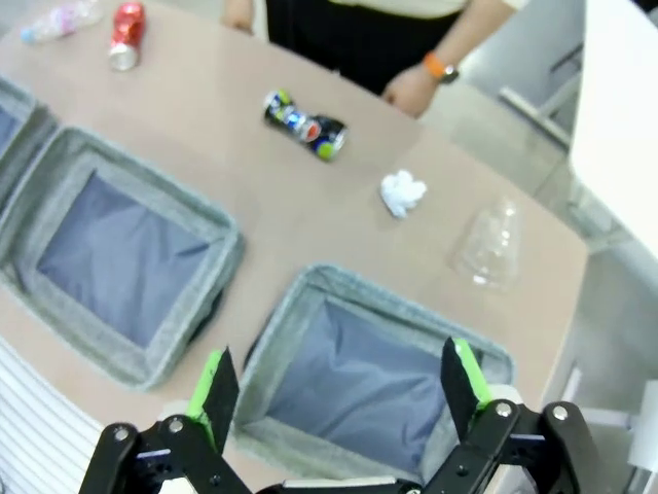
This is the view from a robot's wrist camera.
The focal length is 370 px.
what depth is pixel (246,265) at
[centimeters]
46.1 centimeters
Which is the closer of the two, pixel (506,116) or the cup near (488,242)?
the cup near (488,242)
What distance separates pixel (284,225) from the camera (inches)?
18.9 inches
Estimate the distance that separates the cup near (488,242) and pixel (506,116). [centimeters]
170.3 centimeters
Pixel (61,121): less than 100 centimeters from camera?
yes
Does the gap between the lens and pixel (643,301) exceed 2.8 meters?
no
